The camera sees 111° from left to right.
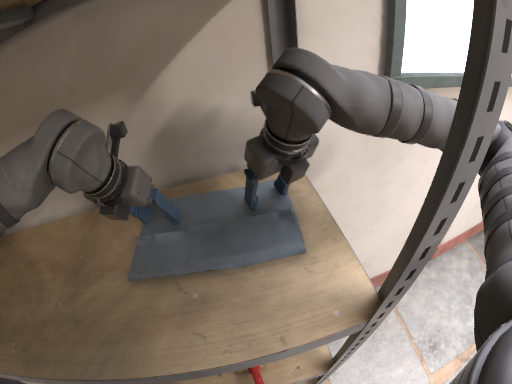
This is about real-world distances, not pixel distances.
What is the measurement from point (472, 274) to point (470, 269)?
0.040 metres

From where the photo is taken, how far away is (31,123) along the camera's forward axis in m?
0.390

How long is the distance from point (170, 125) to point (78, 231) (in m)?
0.315

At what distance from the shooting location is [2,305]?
34.4 cm

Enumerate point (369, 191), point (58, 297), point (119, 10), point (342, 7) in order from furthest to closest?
point (369, 191) → point (342, 7) → point (58, 297) → point (119, 10)

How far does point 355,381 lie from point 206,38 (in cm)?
143.7

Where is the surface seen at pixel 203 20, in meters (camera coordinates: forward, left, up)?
(0.382, 0.090, 0.294)

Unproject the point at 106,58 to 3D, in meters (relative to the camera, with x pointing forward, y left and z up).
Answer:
(0.374, 0.263, 0.235)

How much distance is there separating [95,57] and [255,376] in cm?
80.8

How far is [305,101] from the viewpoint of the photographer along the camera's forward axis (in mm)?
236

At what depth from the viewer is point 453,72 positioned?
1.817 feet

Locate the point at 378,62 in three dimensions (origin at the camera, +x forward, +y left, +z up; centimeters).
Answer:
(50.6, -27.8, 29.3)

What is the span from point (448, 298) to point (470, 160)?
5.254 feet

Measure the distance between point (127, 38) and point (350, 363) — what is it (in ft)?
4.866

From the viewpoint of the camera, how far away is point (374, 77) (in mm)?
254

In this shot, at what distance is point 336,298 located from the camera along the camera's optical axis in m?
0.344

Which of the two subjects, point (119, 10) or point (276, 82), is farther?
point (119, 10)

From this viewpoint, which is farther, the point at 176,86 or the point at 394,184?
the point at 394,184

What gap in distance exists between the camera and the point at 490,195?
211 mm

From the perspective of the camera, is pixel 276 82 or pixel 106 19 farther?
pixel 106 19

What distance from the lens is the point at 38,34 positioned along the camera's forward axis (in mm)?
295

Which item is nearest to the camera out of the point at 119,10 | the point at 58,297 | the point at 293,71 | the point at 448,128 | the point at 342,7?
the point at 293,71

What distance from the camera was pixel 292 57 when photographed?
9.40 inches
